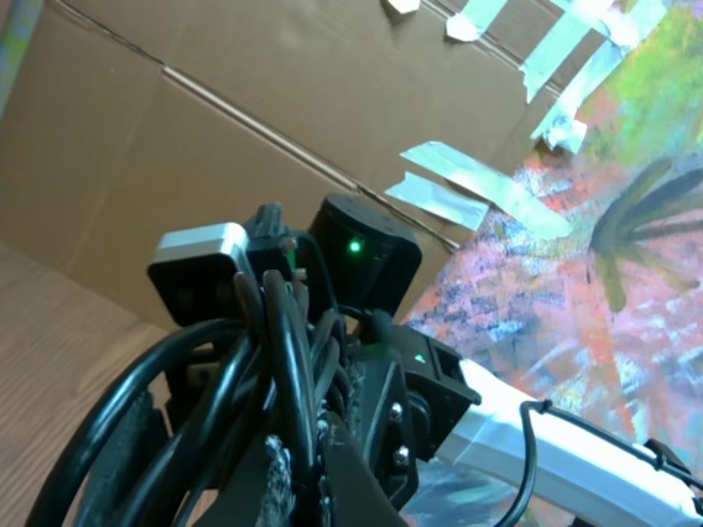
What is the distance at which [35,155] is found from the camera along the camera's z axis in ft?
2.629

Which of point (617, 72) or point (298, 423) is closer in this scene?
point (298, 423)

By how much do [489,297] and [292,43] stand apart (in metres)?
0.581

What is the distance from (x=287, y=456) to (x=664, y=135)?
0.968 meters

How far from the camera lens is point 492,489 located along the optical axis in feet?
3.562

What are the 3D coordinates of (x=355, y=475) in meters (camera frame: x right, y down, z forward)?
(0.000, 0.030, 0.066)

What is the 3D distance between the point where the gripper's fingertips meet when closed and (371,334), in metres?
0.203

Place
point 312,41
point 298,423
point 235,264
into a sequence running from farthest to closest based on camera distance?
point 312,41 → point 235,264 → point 298,423

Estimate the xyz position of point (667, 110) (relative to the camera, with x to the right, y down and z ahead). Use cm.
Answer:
(52.0, -25.3, 82.8)

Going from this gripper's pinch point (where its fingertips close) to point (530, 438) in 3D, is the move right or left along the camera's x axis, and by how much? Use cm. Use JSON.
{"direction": "right", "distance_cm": 12.4}

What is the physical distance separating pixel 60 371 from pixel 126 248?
0.863 feet

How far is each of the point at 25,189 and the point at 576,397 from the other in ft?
3.790

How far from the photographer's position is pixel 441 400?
0.972ft

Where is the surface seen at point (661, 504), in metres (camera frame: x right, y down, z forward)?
(0.208, 0.163, 0.337)

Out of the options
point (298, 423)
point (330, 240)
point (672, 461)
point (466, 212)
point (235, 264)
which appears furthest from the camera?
point (466, 212)

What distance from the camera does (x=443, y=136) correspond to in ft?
2.677

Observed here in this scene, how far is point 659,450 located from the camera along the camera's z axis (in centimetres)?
38.4

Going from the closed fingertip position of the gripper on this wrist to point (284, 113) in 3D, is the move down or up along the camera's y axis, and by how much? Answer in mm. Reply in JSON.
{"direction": "up", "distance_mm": 286}

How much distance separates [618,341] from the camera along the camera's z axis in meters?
0.980

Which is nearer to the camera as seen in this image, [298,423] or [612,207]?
[298,423]

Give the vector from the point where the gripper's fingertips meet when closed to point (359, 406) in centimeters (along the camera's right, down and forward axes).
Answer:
(1.2, 2.4, 9.8)

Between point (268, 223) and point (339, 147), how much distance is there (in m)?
0.622

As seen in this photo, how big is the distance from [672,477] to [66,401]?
698 millimetres

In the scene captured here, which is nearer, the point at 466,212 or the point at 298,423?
the point at 298,423

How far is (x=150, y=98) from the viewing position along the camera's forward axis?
0.776 m

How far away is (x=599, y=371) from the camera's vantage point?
1002 mm

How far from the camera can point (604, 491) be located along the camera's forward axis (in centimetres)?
33.8
